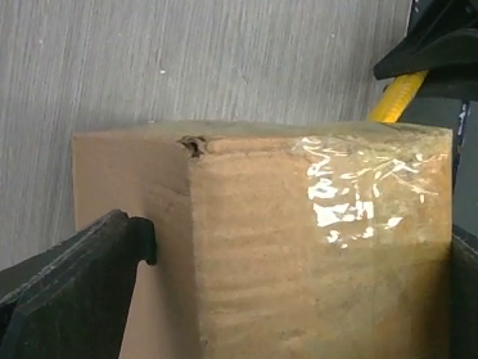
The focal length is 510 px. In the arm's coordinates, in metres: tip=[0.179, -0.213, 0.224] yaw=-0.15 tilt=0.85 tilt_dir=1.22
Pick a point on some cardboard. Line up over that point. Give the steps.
Cardboard: at (285, 342)
Going straight down, the gripper lands at: (277, 221)
Gap right in the image ≈ -0.008 m
Gap up in the image ≈ -0.017 m
Image right, in the arm's axes = (cos(yaw), sin(yaw)) = (cos(-0.15), sin(-0.15)) = (0.989, -0.149)
Image up, in the arm's axes = (-sin(yaw), cos(yaw)) = (0.149, 0.989)
Move = gap right × image right + gap up × image up = -0.008 × (0.989, -0.149) + (-0.017) × (0.149, 0.989) = (-0.010, -0.016) m
New position = tip + move = (0.179, -0.213) + (-0.010, -0.016) = (0.169, -0.229) m
Distance to move = √((-0.010)² + (-0.016)²) = 0.019 m
Already lined up (within 0.02 m)? 0.019 < 0.02, so yes
